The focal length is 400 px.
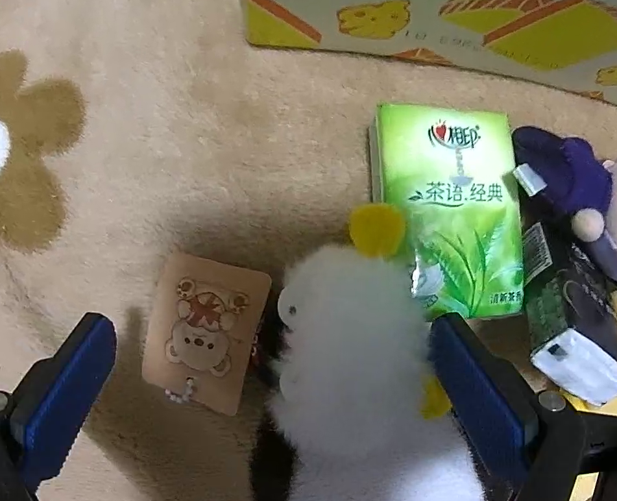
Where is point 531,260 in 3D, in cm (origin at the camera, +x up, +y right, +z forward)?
(-0.6, 8.1, 13.0)

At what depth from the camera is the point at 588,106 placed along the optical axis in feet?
0.535

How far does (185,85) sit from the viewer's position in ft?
0.484

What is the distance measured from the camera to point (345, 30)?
0.137 metres

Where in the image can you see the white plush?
(357, 352)

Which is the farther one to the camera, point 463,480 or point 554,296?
point 463,480

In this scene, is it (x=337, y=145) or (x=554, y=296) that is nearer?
(x=554, y=296)

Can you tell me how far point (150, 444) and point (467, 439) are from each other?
0.125 metres

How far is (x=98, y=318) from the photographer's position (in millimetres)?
97

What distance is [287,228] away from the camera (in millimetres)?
146

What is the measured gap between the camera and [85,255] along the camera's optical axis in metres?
0.137

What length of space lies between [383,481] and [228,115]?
0.517 ft

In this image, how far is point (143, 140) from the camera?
0.474ft

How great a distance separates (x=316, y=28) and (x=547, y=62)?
104mm

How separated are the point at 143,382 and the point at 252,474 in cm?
5.4

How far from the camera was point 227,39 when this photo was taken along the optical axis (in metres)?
0.151

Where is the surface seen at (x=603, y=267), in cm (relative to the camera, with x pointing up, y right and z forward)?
(-1.0, 11.3, 12.3)

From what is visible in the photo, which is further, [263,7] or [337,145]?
[337,145]
